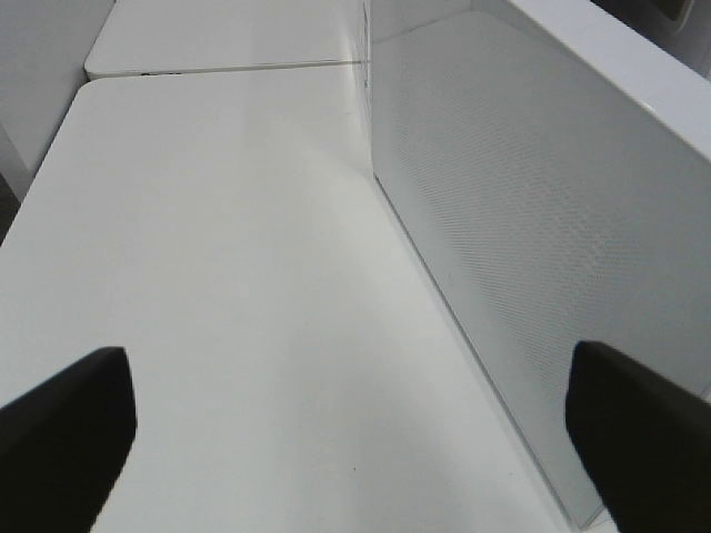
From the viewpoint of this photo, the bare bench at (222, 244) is 485 millimeters away.
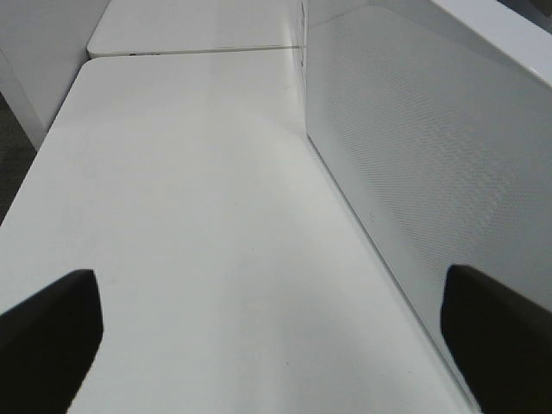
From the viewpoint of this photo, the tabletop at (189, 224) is 458 millimeters away.
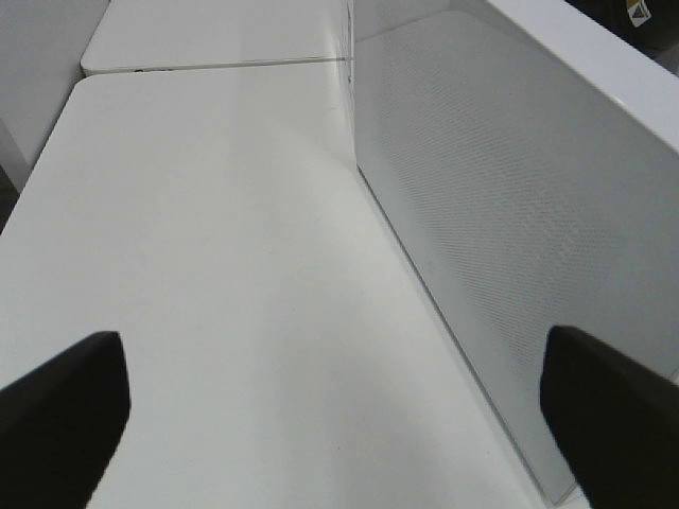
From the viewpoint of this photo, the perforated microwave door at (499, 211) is 292 millimeters away.
